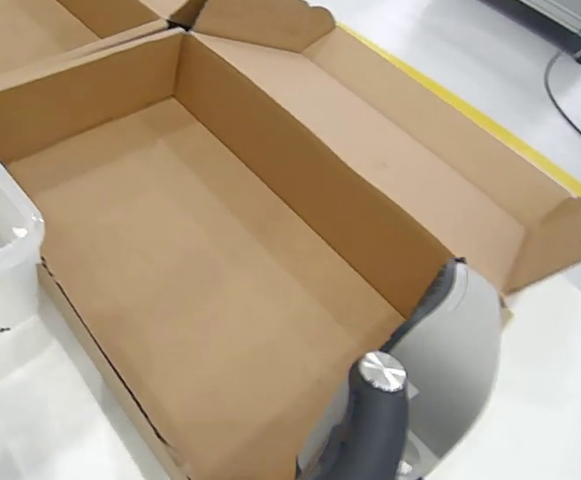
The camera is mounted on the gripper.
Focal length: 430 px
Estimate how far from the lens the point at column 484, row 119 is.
That's 189.0 cm.

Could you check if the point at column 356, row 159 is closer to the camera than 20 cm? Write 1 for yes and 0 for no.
0

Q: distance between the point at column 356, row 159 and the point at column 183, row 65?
I get 17.9 cm.

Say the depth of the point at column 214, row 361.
Maybe 27.7 cm.

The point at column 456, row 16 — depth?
246.4 cm from the camera.

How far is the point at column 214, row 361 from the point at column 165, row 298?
Around 5.6 cm, point to point.

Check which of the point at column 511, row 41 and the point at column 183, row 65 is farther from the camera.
The point at column 511, row 41 sits farther back.

